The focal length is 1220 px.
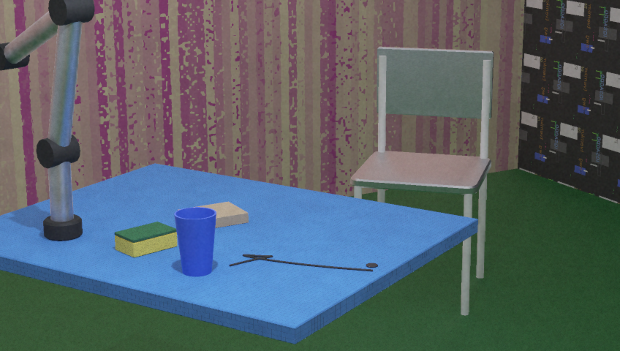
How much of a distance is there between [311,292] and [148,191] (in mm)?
714

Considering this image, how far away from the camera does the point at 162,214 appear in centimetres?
249.8

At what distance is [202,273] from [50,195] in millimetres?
384

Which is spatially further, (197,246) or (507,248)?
(507,248)

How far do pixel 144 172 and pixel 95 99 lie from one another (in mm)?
2143

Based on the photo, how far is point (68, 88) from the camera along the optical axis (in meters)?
2.248

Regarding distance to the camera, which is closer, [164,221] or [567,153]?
[164,221]

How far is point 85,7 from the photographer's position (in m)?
2.192

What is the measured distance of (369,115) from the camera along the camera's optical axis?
218.80 inches

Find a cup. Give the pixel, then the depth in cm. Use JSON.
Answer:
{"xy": [196, 239], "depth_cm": 211.5}

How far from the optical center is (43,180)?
485.7 centimetres

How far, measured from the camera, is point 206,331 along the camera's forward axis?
406.8 centimetres

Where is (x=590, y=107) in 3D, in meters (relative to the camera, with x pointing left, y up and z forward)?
(-1.273, 0.310, 5.546)

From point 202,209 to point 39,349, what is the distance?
1957 mm

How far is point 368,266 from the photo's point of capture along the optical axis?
218.2cm

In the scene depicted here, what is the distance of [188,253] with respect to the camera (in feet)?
6.977

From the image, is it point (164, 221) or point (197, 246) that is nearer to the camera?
point (197, 246)

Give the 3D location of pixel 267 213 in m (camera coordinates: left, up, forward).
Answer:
(0.086, -0.079, 2.499)
